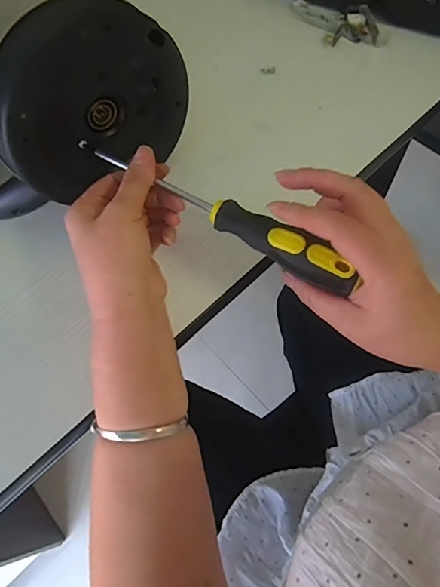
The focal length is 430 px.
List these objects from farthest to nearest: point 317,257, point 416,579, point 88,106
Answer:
1. point 88,106
2. point 317,257
3. point 416,579

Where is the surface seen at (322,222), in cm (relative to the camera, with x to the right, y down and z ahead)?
(5.8, -4.1, 23.4)

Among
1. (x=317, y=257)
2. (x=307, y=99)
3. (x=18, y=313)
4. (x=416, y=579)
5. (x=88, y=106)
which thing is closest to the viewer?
(x=416, y=579)

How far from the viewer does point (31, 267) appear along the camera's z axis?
37.3 centimetres

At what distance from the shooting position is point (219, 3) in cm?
48.1

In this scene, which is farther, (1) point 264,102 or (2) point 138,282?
(1) point 264,102

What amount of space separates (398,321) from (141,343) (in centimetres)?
15.3

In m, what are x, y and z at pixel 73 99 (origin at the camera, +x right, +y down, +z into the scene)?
(-0.106, -0.140, 0.300)

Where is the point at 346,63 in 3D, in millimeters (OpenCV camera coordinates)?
(137, -250, 435)

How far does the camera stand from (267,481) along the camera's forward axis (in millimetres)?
498

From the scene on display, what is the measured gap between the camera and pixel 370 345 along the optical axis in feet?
0.861

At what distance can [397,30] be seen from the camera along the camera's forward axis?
0.437 meters

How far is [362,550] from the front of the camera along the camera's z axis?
226mm

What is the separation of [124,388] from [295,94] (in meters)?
0.333

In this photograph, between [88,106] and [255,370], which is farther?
[255,370]

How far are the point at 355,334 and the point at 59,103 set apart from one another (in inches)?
10.12

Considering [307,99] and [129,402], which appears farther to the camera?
[307,99]

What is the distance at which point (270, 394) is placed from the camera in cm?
103.7

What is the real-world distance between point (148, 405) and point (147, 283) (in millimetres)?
75

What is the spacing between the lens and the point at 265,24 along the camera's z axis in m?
0.464

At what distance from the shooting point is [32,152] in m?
0.290

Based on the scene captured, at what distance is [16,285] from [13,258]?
2.7 centimetres

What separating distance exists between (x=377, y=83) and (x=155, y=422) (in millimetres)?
393
